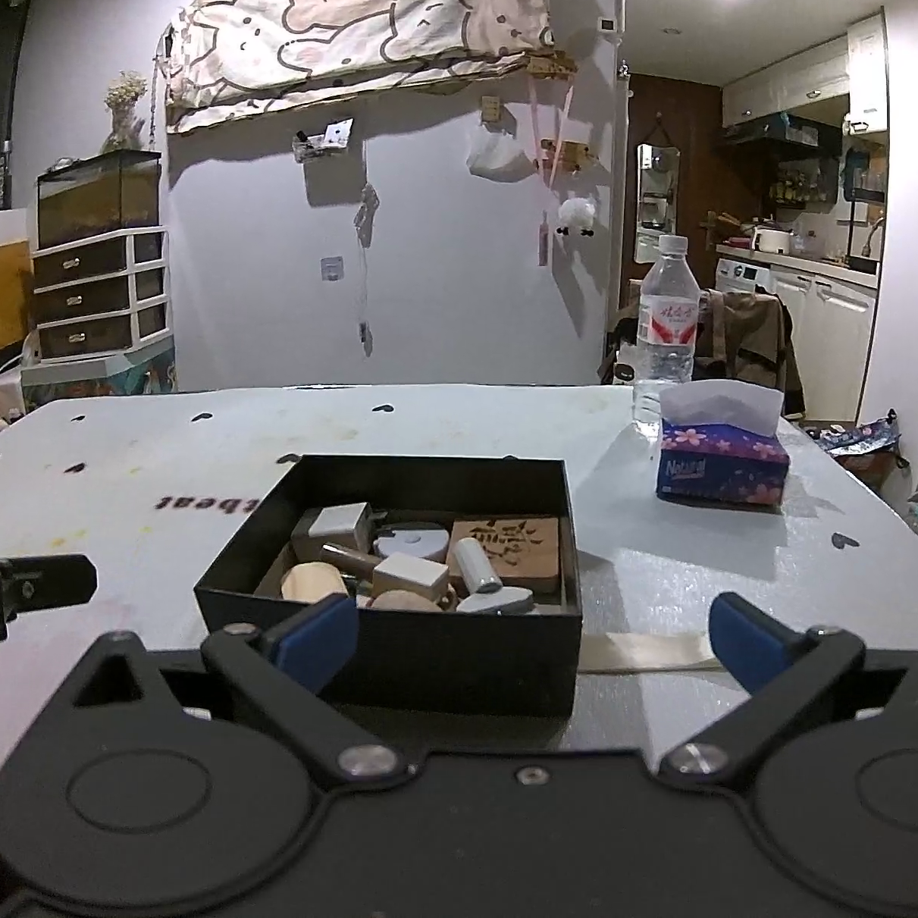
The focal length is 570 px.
Panning which way, right or left, would bring the purple tissue box at [725, 464] through the centre of the view before it exits?
A. right
B. left
A

Suppose the image is cut down the middle and the two halves trade places. Would the purple tissue box at [725, 464] then sit in the left-hand half?
A. no
B. yes
B

